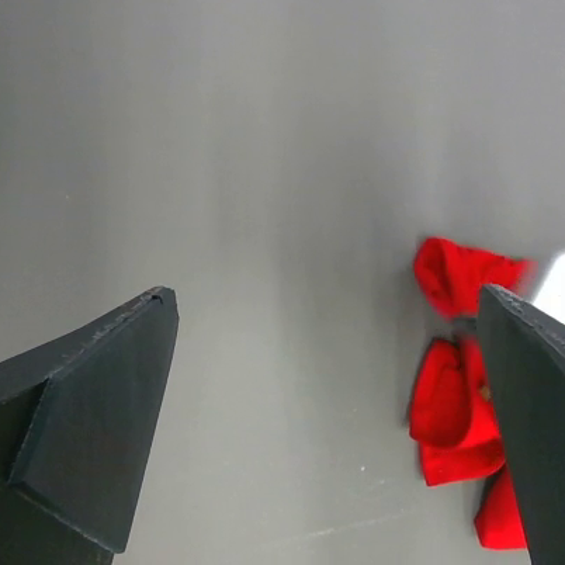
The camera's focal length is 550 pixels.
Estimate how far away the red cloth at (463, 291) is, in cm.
47.0
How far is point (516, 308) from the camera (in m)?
0.123
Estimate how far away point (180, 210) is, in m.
0.385
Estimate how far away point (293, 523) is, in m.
0.400
